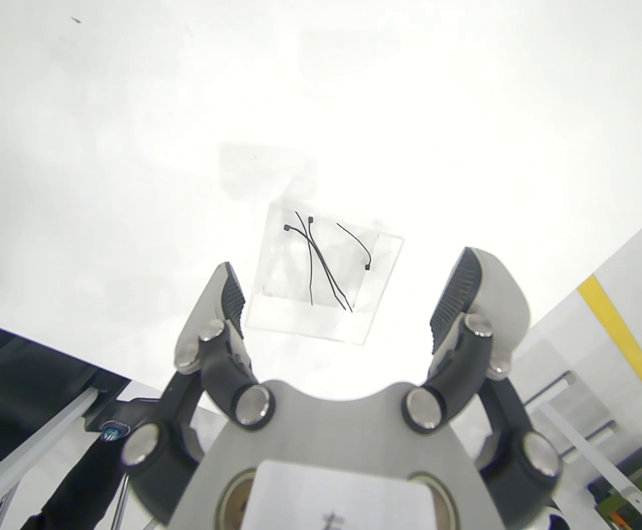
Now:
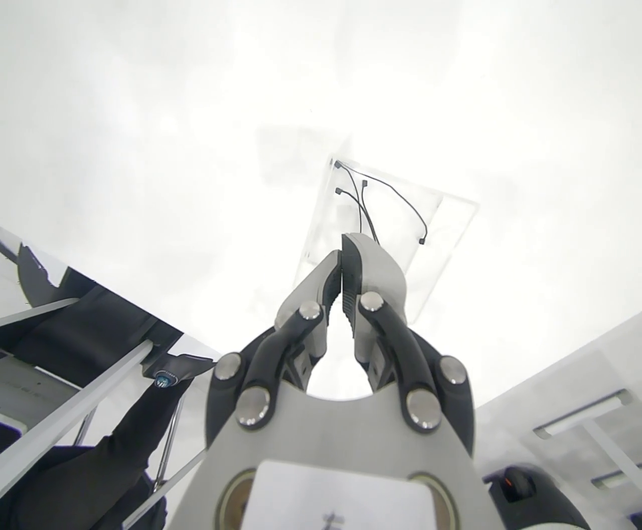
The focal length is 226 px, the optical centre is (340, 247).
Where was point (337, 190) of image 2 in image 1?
[285, 227]
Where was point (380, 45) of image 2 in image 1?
[313, 107]
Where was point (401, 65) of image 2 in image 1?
[333, 123]
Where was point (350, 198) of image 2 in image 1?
[299, 233]
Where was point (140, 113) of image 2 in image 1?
[78, 163]
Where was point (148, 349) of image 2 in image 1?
[92, 397]
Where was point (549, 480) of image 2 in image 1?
hidden
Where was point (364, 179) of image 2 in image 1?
[310, 216]
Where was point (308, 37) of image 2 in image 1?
[249, 98]
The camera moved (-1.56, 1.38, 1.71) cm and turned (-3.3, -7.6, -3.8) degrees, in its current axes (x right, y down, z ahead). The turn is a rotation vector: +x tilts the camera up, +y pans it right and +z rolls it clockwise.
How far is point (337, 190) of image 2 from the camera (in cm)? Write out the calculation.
In image 1: (285, 227)
Lens distortion: small
Without the rotation = (285, 227) rotated by (3.3, 7.6, 3.8) degrees = (317, 212)
Shift in y = 212 − 190 = 22 px
Pixels from centre = 212 − 247 = -35 px
Depth = (focal length × move down − pixels from centre × move ahead) / shift = (226 × 1.38 − (-35) × 1.71) / 22 = (311.88 − (-59.85)) / 22 = 371.73 / 22 = 16.9 cm
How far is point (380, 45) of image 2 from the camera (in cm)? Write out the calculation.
In image 1: (313, 107)
Lens distortion: small
Without the rotation = (313, 107) rotated by (3.3, 7.6, 3.8) degrees = (353, 88)
Shift in y = 88 − 45 = 43 px
Pixels from centre = 88 − 247 = -159 px
Depth = (focal length × move down − pixels from centre × move ahead) / shift = (226 × 1.38 − (-159) × 1.71) / 43 = (311.88 − (-271.89)) / 43 = 583.77 / 43 = 13.6 cm
